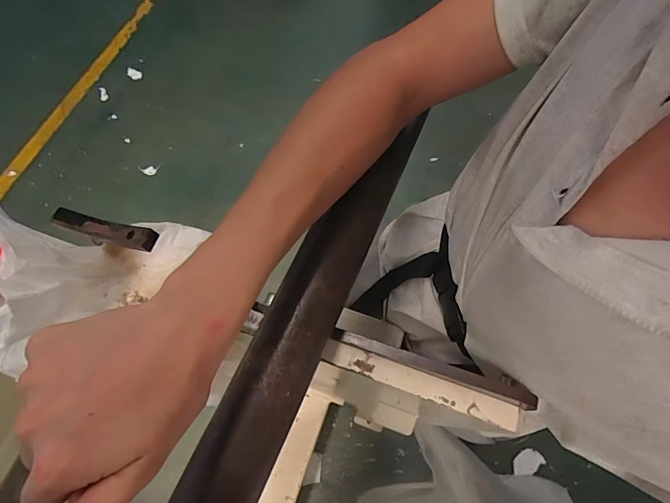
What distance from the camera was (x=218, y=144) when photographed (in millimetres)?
1859

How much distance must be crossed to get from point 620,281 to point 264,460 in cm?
24.0

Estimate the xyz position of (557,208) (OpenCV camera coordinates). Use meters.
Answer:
(0.129, -0.025, 0.219)

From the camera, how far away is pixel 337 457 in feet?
4.050

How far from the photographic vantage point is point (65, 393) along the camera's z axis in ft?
0.578

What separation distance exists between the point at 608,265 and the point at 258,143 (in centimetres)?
184.1

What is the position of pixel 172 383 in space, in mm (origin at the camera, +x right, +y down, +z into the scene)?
(-86, 70, 199)

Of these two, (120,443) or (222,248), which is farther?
(222,248)

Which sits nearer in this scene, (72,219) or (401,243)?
(72,219)

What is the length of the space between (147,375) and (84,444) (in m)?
0.037

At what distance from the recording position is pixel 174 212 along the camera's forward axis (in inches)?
69.34

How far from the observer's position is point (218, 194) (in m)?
1.838

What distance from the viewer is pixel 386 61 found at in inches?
10.97

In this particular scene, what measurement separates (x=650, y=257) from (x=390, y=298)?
0.369 m

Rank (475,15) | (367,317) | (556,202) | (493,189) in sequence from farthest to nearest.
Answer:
(367,317), (493,189), (475,15), (556,202)

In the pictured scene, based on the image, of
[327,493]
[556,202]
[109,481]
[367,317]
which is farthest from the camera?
[327,493]

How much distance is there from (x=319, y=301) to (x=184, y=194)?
163.1 centimetres

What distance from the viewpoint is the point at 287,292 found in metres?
0.300

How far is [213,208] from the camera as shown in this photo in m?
1.840

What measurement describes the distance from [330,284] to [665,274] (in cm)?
20.4

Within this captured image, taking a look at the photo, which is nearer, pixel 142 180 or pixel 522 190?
pixel 522 190

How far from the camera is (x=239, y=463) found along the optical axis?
0.835 ft

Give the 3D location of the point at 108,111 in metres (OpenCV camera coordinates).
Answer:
(-1.087, -0.671, 1.811)
